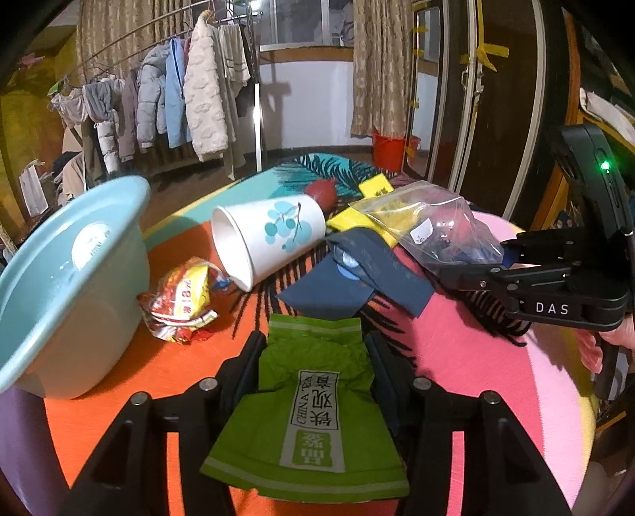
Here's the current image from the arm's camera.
The span of the white paper cup near (x=258, y=237) from edge to edge is 5.9 centimeters.
The z-distance from the camera to the snack wrapper near (x=177, y=309) is 14.0 centimeters.
At full length, the white paper cup near (x=258, y=237) measures close to 9.9 centimeters.
The distance from the camera to the white paper cup near (x=258, y=237) comes out to 17.2 centimeters.
